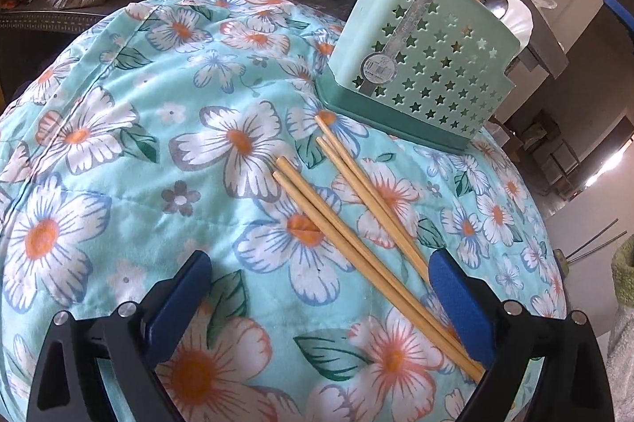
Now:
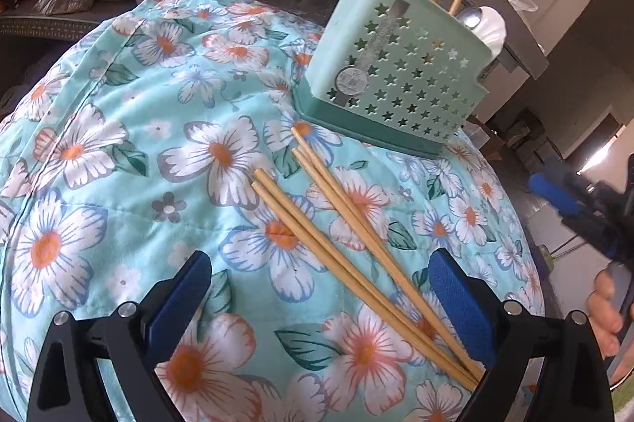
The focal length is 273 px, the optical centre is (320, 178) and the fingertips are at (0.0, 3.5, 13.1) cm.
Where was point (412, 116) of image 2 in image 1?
[441, 108]
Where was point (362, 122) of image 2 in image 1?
[389, 113]
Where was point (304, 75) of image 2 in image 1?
[327, 65]
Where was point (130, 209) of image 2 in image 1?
[137, 198]
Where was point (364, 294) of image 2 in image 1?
[393, 295]
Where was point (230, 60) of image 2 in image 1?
[249, 47]
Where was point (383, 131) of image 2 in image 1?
[410, 123]
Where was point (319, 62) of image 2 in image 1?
[344, 49]
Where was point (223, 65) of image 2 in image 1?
[242, 51]
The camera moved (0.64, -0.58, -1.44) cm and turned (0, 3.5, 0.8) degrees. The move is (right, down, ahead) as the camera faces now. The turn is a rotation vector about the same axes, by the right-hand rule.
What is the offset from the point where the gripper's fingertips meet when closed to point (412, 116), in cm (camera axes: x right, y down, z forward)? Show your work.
Same point in image 1: (441, 108)
Lens distortion: too large to triangulate
Depth by eye ≈ 24.5 cm
Right of the camera ≈ 8.8 cm
Down from the camera ≈ -5.9 cm
From the fingertips = (right, down, depth) - fingertips = (8.8, -5.9, 24.5) - (0.0, 3.5, 13.1) = (8.8, -9.4, 11.4) cm
Between the fingers? no
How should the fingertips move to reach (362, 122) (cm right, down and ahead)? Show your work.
Same point in image 1: (389, 113)
Lens distortion: small
With the camera's turn undone = (389, 113) rotated by (0, -3.5, -0.8) degrees = (371, 113)
Shift in x = 371 - 362 = 9 px, too small to triangulate
Depth by eye ≈ 24.3 cm
Right of the camera = (x - centre x) × depth / focal length = (362 - 320) × 24.3 / 273 = 3.7 cm
Down from the camera = (y - centre y) × depth / focal length = (122 - 178) × 24.3 / 273 = -5.0 cm
From the fingertips = (right, down, depth) - fingertips = (3.7, -5.0, 24.3) - (0.0, 3.5, 13.1) = (3.7, -8.5, 11.2) cm
Between the fingers? no
